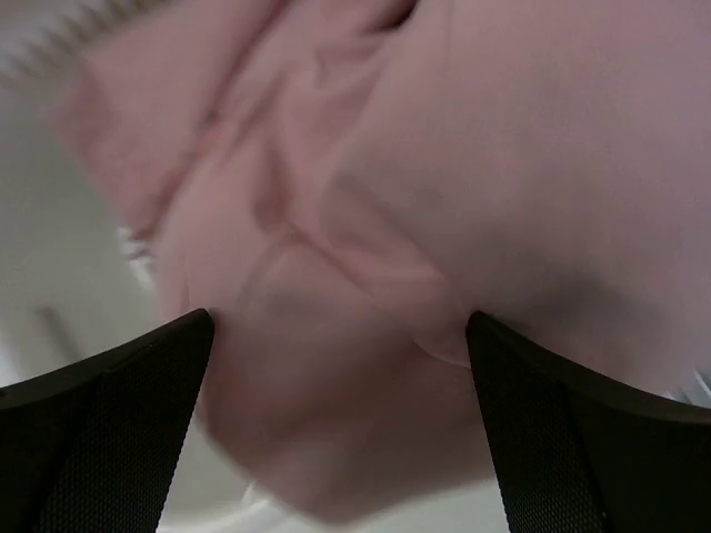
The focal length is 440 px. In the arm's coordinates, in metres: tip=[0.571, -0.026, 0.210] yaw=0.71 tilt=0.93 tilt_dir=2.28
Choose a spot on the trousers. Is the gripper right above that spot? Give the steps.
Trousers: pixel (367, 278)
Spot straight below the gripper: (337, 321)
Error right in the image ≈ 0.010 m
Error up in the image ≈ 0.015 m
Image right, in the arm's axes = (cos(yaw), sin(yaw)) = (cos(0.71), sin(0.71)) = (0.758, 0.652)
Image up, in the arm's axes = (-sin(yaw), cos(yaw)) = (-0.652, 0.758)
Move = error right * image right + error up * image up = 0.010 * (0.758, 0.652) + 0.015 * (-0.652, 0.758) = (-0.002, 0.018) m
New position = tip + move = (0.571, -0.026) + (-0.002, 0.018) = (0.569, -0.008) m
Distance to move = sqrt((-0.002)^2 + 0.018^2) = 0.018 m
Lined up (within 0.02 m)? 0.018 < 0.02, so yes
